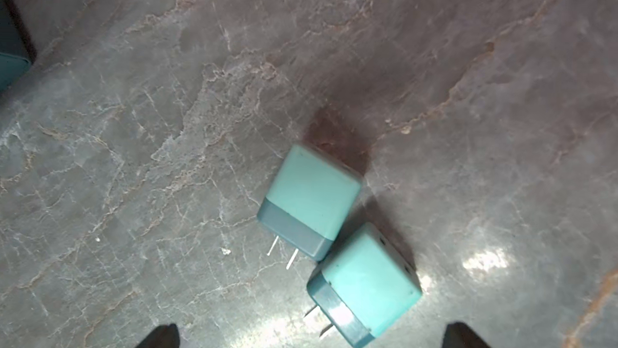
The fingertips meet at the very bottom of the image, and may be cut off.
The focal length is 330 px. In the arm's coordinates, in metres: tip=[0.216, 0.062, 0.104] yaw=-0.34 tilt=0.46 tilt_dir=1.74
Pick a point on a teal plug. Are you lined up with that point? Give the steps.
Teal plug: pixel (365, 289)
Going straight down, the gripper lands at: (341, 257)
Offset right in the image ≈ 0.012 m
Offset up in the image ≈ -0.014 m
Image right, in the arm's axes = (cos(yaw), sin(yaw)) = (cos(-0.34), sin(-0.34)) = (0.943, -0.333)
Image up, in the arm's axes = (-sin(yaw), cos(yaw)) = (0.333, 0.943)
Move = offset right × image right + offset up × image up = 0.012 × (0.943, -0.333) + (-0.014) × (0.333, 0.943) = (0.007, -0.017) m
Target = tip + move = (0.216, 0.062) + (0.007, -0.017) = (0.223, 0.045) m
Length of the move = √(0.007² + (-0.017)²) = 0.018 m
Lined up (within 0.02 m)? 0.018 < 0.02, so yes
